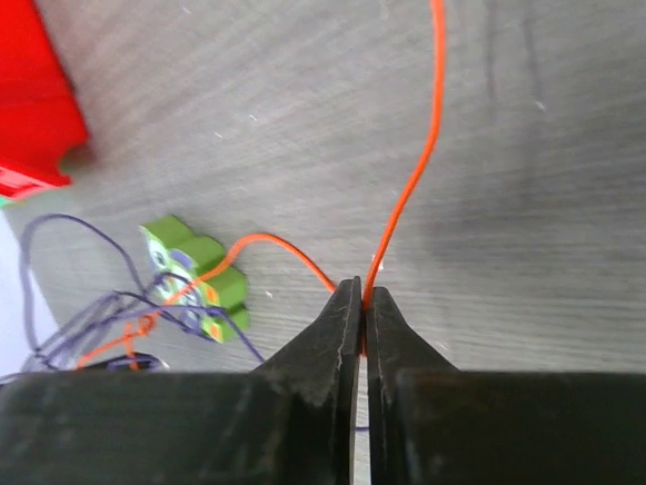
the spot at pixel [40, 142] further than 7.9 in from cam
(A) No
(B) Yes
B
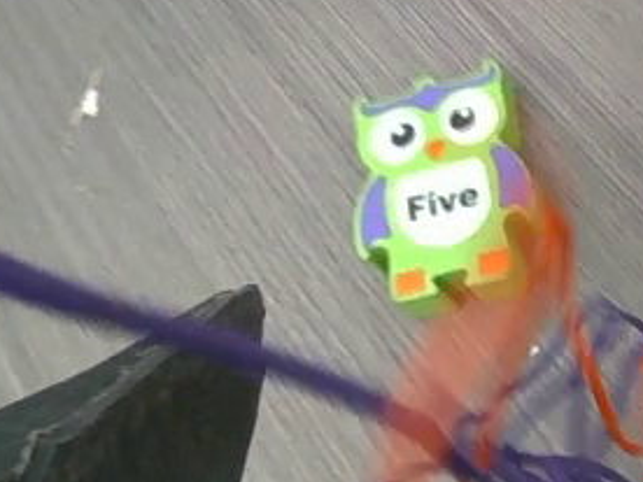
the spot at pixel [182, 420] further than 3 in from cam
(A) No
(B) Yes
B
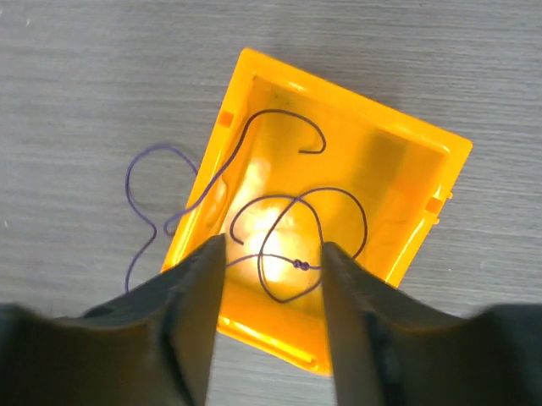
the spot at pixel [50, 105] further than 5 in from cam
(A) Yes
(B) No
A
